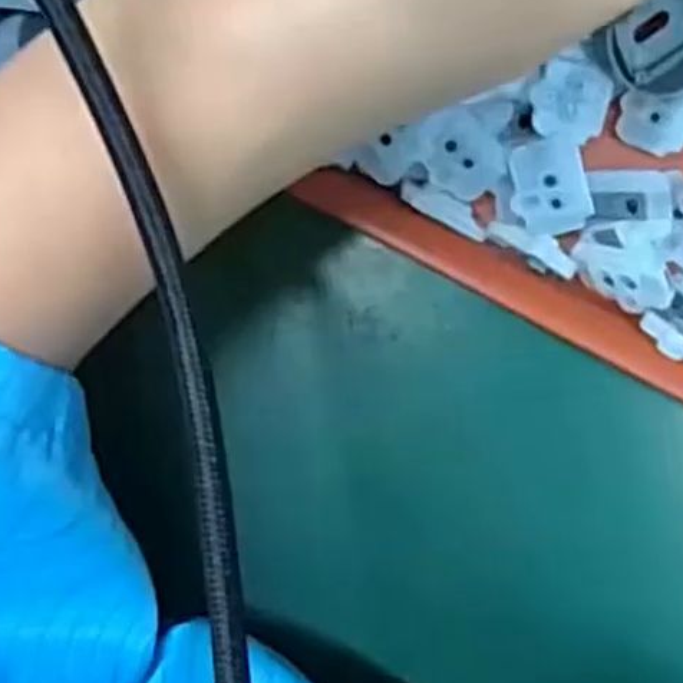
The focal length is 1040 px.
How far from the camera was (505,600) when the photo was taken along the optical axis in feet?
0.89

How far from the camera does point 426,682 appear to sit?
0.860 ft

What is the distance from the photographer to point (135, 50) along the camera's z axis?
0.557 ft

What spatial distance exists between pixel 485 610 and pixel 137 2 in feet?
0.57

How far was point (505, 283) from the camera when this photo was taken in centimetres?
23.4

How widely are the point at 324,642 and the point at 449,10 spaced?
16.1 cm

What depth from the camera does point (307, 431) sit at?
26.4 centimetres

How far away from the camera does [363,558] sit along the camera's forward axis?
0.27 metres

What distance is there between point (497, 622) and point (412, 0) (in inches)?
6.65

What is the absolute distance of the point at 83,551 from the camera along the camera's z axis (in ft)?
0.68

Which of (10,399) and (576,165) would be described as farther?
(576,165)

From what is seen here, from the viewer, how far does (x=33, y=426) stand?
0.619ft

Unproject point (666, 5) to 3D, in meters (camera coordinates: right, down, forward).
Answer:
(0.071, -0.074, 0.223)

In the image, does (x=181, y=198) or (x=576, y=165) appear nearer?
(x=181, y=198)

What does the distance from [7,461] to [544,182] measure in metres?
0.13

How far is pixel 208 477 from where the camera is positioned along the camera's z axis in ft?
0.52

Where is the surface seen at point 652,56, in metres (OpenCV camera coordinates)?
(0.068, -0.063, 0.226)

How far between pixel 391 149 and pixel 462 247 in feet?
0.09

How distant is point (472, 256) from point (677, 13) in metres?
0.07

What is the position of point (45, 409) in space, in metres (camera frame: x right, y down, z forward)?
(-0.054, 0.012, 0.190)
